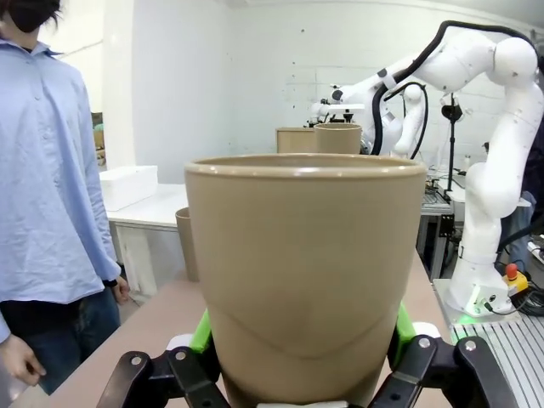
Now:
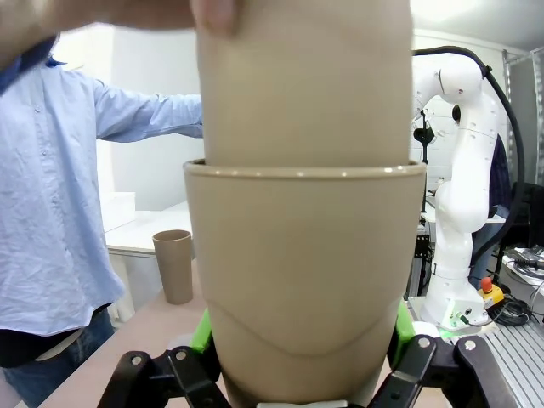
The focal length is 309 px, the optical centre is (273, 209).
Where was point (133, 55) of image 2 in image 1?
[153, 28]
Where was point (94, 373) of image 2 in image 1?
[112, 355]
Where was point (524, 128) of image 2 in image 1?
out of view
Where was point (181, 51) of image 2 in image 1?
[203, 23]
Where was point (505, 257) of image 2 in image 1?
[531, 244]
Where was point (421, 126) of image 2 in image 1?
[449, 103]
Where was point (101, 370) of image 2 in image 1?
[120, 352]
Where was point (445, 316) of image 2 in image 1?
[470, 302]
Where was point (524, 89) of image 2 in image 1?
out of view
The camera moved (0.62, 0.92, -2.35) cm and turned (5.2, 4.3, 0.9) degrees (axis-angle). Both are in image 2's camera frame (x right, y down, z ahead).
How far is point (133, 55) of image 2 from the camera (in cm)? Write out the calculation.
In image 1: (153, 28)
Lens distortion: too large to triangulate
Depth ≈ 188.3 cm
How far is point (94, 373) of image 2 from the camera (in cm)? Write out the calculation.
In image 1: (112, 355)
Lens distortion: too large to triangulate
Depth ≈ 40.3 cm
